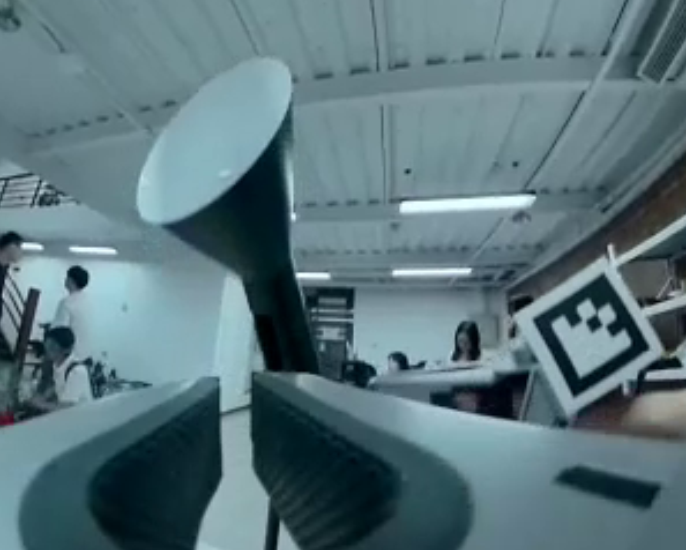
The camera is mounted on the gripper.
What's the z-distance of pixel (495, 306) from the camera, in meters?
Depth: 6.430 meters.

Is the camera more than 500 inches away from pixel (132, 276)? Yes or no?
no

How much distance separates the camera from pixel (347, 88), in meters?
Depth: 2.132 meters.

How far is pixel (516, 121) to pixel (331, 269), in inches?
It comes to 139.5 inches.

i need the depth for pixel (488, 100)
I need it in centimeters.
About 248.6 centimeters from the camera.

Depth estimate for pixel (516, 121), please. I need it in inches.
Depth: 108.1 inches.

